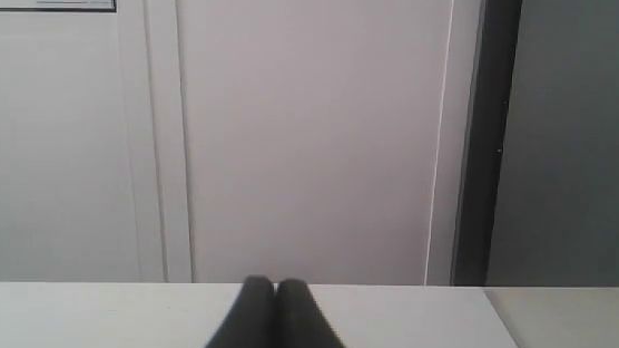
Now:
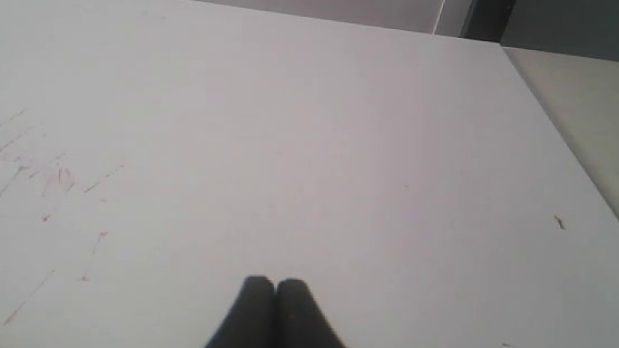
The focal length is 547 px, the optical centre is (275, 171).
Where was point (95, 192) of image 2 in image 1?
out of view
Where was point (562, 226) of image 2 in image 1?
out of view
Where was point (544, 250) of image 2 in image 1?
out of view
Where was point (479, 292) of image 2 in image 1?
out of view
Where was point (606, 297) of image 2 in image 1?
out of view
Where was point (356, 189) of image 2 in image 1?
out of view
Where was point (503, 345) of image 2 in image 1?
out of view
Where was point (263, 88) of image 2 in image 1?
out of view
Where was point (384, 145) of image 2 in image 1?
out of view
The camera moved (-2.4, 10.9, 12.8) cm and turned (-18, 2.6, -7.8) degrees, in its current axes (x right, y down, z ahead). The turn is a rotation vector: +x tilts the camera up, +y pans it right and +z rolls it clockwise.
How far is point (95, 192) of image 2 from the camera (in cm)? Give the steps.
Same point in image 1: out of view, so can't triangulate
Depth by eye ≈ 36.8 cm
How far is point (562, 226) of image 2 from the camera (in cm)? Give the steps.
Same point in image 1: out of view, so can't triangulate
Depth by eye ≈ 38.8 cm
